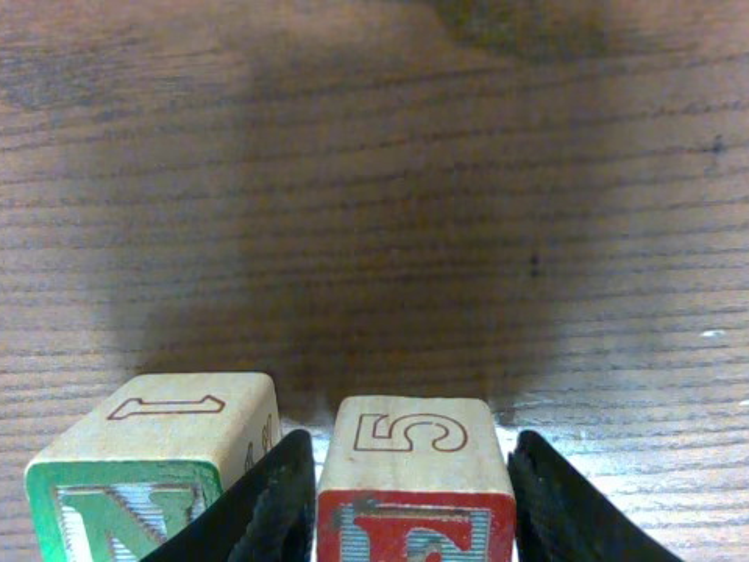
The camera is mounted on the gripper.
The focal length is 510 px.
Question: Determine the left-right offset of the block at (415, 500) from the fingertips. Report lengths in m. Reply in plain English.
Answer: 0.002 m right.

